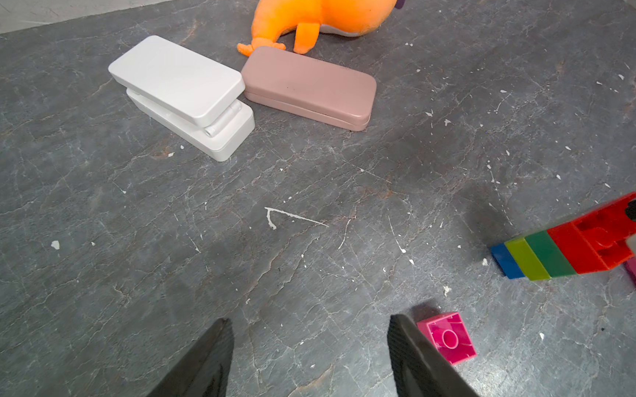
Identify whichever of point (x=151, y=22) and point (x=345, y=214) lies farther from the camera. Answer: point (x=151, y=22)
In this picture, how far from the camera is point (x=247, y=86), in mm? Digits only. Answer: 286
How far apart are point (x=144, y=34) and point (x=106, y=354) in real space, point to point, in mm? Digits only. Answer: 373
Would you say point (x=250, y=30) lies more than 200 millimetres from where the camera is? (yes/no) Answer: Yes
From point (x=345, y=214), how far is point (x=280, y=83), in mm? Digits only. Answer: 160
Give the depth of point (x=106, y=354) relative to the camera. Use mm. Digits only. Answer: 199
